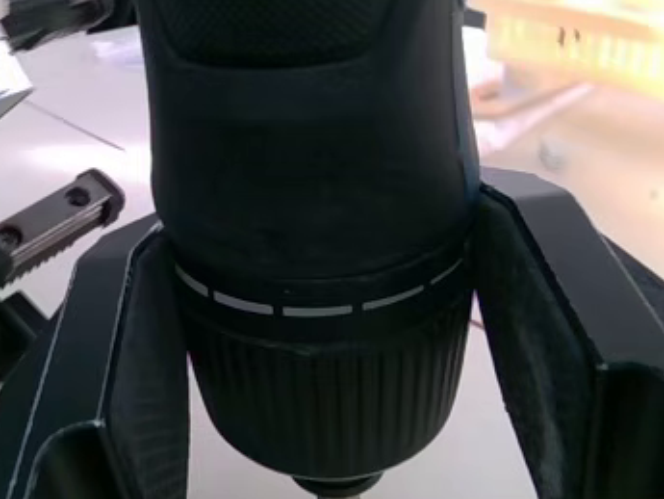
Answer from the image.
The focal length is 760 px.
Measured in 3D, the distance from the spot at pixel (x=285, y=85) to the spot at pixel (x=276, y=386) is four centimetres.
The range from the camera to the spot at pixel (x=149, y=18) is seven centimetres.
The straight-line distance between the spot at pixel (x=281, y=251) and the spot at pixel (x=149, y=18) is three centimetres.
Seen from the camera, the spot at pixel (x=341, y=457) lies at a depth of nine centimetres.
The spot at pixel (x=281, y=251) sits eight centimetres from the camera.
The camera sees the spot at pixel (x=276, y=386) at a depth of nine centimetres.
Relative to the camera, the spot at pixel (x=278, y=340) sits at a depth of eight centimetres.
The spot at pixel (x=341, y=457) lies at a distance from the spot at pixel (x=278, y=340) of about two centimetres.
